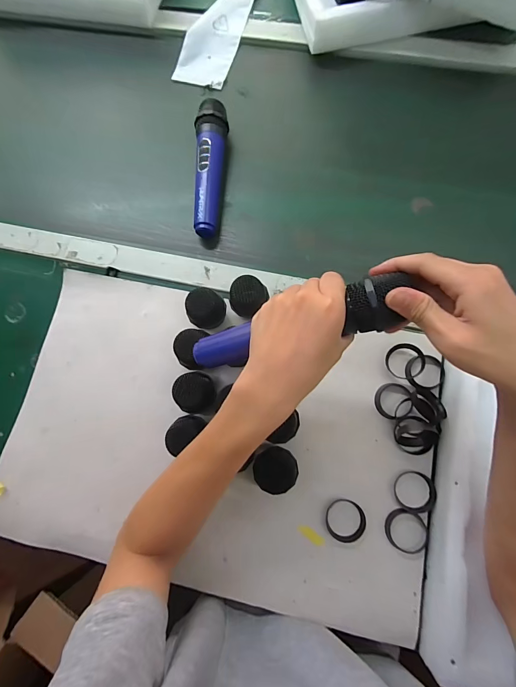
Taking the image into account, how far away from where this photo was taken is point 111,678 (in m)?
0.218

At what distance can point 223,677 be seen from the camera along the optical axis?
0.974 feet

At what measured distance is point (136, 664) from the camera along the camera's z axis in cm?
23.1

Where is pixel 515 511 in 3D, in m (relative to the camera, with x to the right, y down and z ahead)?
(0.215, 0.140, 0.269)

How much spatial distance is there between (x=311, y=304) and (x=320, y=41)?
1.691 feet

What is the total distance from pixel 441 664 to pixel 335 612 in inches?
4.02

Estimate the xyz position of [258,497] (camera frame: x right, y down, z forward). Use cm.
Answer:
(0.1, 18.5, 38.7)

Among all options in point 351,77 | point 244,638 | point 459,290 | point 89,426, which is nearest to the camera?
point 459,290

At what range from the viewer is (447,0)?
450 millimetres

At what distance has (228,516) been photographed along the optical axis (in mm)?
384

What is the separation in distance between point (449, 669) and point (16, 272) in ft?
2.248

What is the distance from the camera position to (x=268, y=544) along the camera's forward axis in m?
0.378

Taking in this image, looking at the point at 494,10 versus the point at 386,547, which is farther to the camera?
the point at 494,10

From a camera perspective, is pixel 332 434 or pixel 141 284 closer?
pixel 332 434

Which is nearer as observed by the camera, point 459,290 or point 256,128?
point 459,290

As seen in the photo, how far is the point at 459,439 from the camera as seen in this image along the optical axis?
13.57 inches

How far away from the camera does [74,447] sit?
40.9cm

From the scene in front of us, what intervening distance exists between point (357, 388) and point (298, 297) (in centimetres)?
19.8

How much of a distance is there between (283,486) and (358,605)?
152 millimetres

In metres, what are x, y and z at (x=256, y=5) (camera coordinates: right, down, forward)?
(-0.002, -0.598, 0.570)

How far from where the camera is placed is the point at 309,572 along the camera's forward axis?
36.6cm

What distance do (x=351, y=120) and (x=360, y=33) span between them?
112 mm

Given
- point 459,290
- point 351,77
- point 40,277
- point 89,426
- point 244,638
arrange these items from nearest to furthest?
point 459,290 < point 244,638 < point 89,426 < point 40,277 < point 351,77
